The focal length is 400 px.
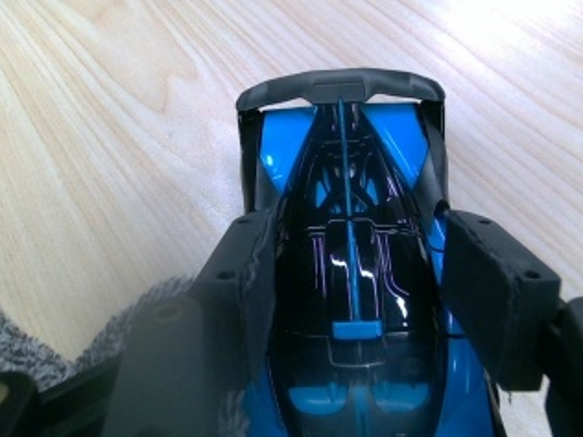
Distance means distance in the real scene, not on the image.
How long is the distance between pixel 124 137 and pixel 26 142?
0.136ft

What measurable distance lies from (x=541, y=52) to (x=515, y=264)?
162 millimetres

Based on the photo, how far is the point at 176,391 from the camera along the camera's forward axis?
0.051 meters

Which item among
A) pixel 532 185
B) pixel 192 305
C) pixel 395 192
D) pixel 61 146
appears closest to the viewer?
pixel 192 305

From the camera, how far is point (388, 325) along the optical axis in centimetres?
8.1

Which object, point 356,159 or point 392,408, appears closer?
point 392,408

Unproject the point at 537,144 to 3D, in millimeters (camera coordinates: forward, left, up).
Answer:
(154, -100, 30)

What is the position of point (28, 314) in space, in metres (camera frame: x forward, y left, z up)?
(0.139, 0.086, -0.032)

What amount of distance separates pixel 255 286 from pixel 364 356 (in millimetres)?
27

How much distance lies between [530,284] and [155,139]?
15.2cm

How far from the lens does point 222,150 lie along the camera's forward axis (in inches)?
6.54

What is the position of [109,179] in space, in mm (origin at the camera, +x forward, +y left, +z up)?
(164, 71, 15)

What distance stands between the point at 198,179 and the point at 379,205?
0.087 m

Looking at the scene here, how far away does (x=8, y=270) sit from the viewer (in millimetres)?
148

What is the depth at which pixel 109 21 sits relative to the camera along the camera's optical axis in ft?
0.709

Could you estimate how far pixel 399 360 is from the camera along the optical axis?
8.1 centimetres

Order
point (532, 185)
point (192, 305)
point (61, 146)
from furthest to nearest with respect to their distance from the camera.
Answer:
1. point (61, 146)
2. point (532, 185)
3. point (192, 305)

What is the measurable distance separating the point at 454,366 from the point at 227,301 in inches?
1.96

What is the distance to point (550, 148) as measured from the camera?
15.2 centimetres

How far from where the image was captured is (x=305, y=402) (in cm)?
8.2

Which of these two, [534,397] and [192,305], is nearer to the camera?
[192,305]

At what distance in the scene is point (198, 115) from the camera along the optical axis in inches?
6.97
